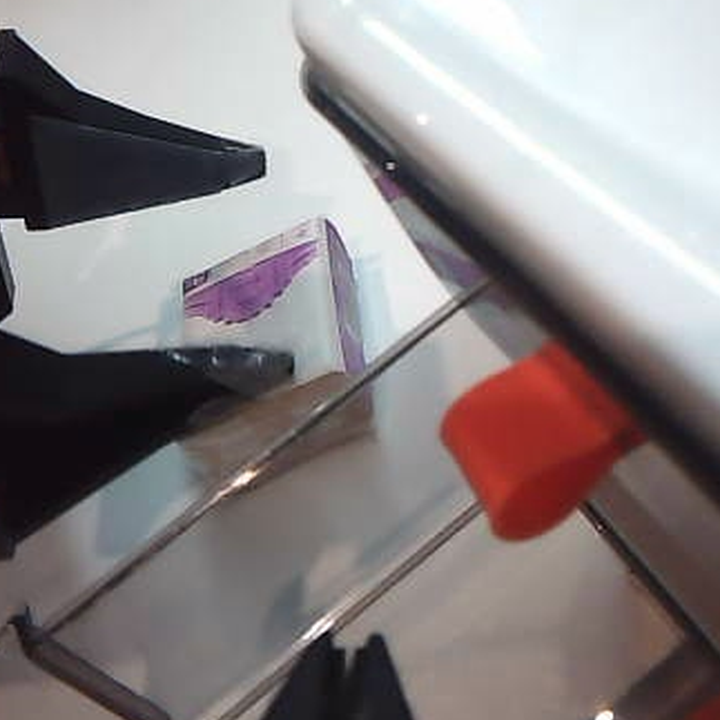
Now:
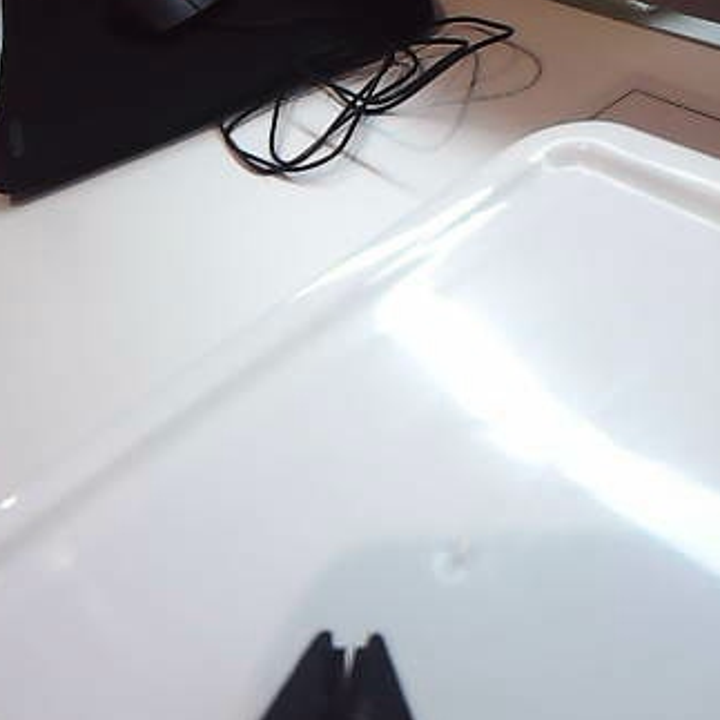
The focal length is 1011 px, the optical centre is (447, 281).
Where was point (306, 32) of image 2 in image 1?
out of view
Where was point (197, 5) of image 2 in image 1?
out of view
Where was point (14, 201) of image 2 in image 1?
out of view
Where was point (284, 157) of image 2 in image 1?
out of view
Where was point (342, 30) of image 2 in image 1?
out of view
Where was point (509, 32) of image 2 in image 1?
out of view
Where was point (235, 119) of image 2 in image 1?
out of view
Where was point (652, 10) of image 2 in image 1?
out of view
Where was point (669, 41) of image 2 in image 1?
out of view
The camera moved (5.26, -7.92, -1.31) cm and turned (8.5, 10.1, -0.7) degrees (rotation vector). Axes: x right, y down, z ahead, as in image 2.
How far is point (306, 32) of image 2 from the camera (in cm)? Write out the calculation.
In image 1: out of view, so can't triangulate
Depth by eye: about 62.0 cm
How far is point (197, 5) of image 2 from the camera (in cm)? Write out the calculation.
In image 1: out of view, so can't triangulate
Depth by eye: about 66.8 cm
